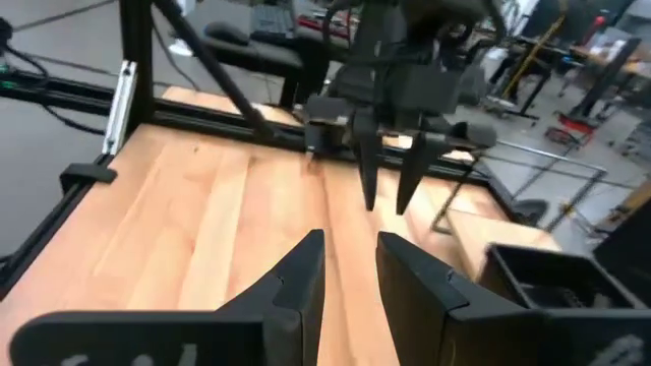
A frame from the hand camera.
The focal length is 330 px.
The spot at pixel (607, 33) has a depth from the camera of 435 centimeters.
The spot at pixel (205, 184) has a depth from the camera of 50 centimeters.
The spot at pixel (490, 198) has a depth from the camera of 71 centimeters.
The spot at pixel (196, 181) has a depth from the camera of 50 centimeters.
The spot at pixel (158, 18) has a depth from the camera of 51 centimeters.
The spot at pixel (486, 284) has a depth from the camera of 38 centimeters.
